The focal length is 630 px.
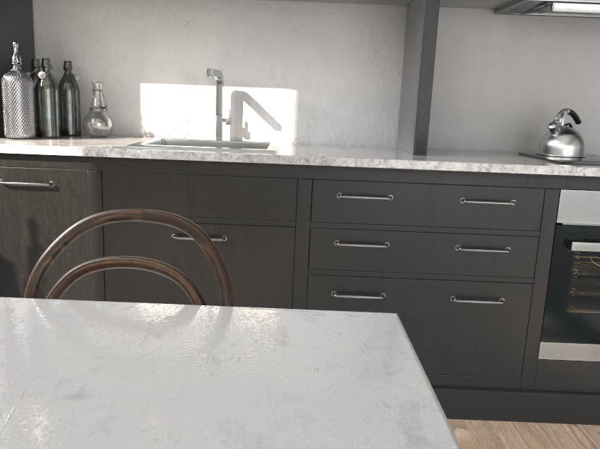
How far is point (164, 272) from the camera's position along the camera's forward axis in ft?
3.67

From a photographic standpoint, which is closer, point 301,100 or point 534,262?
point 534,262

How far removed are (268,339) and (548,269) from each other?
1598 millimetres

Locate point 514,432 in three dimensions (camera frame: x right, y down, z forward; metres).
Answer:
(0.77, 0.74, 2.26)

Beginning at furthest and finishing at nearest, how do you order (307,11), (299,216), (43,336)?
(307,11)
(299,216)
(43,336)

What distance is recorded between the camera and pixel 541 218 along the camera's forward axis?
7.23 feet

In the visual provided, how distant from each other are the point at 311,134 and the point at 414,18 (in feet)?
2.07

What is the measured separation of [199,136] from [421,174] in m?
1.05

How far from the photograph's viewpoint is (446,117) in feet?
8.98

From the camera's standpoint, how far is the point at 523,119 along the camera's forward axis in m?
2.74

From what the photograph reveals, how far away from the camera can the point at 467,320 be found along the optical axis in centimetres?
227

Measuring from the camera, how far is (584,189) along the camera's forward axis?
219 centimetres

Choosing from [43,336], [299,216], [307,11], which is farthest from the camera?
[307,11]

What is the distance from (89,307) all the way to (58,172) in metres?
1.26

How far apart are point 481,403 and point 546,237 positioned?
2.13 ft

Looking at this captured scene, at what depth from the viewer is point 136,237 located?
7.24 ft

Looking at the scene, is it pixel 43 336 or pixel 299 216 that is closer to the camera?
pixel 43 336

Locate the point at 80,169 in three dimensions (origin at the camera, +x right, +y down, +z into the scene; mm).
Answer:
(-752, -188, 2160)

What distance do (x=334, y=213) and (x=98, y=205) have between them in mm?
819

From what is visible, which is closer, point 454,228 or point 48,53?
point 454,228

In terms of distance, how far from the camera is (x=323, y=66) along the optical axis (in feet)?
8.84

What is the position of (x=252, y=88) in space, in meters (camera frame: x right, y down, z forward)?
(-0.20, -0.58, 2.71)

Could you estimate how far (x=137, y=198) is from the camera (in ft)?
7.16
